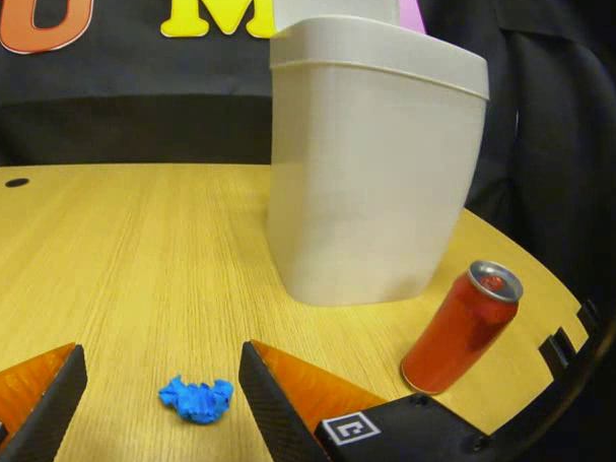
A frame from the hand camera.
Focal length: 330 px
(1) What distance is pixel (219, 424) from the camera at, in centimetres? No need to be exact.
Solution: Approx. 18 centimetres
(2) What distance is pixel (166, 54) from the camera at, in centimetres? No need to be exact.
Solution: Approx. 55 centimetres
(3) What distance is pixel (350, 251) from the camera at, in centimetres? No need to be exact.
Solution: Approx. 29 centimetres
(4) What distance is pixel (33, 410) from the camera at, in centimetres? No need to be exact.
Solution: Approx. 6 centimetres
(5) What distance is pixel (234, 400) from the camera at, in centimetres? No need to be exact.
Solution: Approx. 20 centimetres
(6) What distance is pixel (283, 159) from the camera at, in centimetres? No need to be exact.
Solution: Approx. 34 centimetres
